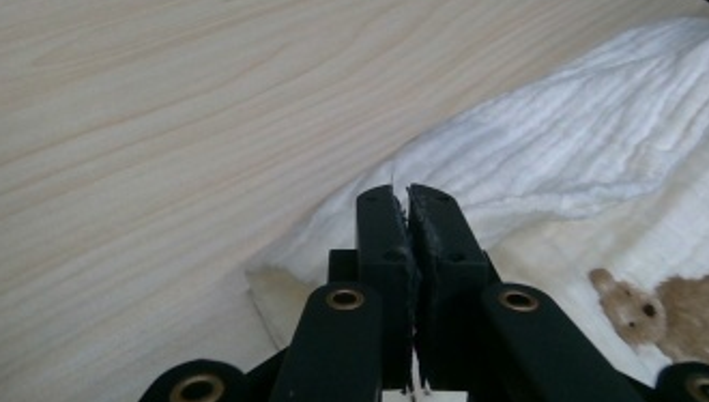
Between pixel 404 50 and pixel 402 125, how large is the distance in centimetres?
5.7

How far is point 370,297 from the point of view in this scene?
0.072 metres

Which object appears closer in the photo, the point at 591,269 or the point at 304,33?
the point at 591,269

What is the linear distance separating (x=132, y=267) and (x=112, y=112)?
77 mm

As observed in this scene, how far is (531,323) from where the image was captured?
6.7 centimetres

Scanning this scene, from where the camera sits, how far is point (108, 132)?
0.200m

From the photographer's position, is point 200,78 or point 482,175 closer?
point 482,175

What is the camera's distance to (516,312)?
7.0cm

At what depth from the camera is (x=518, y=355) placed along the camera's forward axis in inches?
2.37

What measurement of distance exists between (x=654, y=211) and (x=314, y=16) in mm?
203

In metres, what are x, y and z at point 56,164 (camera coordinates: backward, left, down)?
(-0.188, 0.120, -0.015)

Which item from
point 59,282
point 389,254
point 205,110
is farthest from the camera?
point 205,110

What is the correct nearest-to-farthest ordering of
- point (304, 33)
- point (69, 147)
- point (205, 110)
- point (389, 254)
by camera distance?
1. point (389, 254)
2. point (69, 147)
3. point (205, 110)
4. point (304, 33)

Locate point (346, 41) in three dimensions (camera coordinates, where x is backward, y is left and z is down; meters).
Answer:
(-0.254, 0.004, -0.087)

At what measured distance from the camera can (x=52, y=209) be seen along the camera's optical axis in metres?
0.177

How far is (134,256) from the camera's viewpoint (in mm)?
172

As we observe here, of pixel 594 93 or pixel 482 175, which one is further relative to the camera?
pixel 594 93

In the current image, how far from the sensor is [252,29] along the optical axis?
0.816 ft

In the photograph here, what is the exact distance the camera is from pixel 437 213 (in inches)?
3.73

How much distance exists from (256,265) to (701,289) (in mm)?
189

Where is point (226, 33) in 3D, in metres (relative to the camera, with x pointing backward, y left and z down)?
(-0.244, 0.067, -0.088)

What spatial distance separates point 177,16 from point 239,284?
157 millimetres

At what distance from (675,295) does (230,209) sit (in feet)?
0.624
